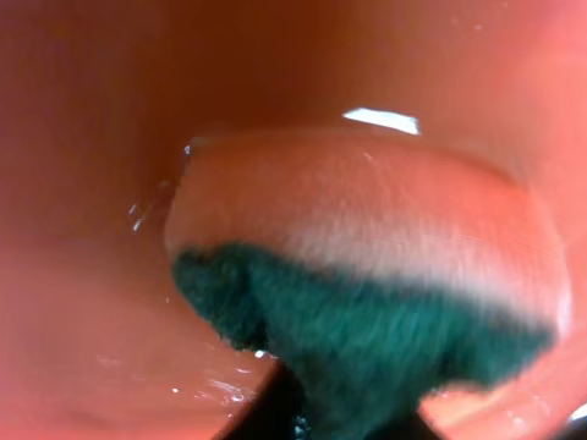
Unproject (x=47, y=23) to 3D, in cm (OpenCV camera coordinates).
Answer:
(-3.3, -2.6, 5.6)

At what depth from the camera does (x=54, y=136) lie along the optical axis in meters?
0.07

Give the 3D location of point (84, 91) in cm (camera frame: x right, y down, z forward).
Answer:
(-3.1, -1.9, 6.2)

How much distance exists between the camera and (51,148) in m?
0.07

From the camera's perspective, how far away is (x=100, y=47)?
0.06 metres

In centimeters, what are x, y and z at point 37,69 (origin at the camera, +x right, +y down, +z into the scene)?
(-3.6, -2.2, 6.0)

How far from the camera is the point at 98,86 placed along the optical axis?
0.202 ft

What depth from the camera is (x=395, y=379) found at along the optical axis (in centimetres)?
7.0

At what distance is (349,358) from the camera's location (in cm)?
7.1

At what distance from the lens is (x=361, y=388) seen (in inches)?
2.72

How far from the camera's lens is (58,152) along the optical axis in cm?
6.8

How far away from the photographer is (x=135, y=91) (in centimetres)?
6.2
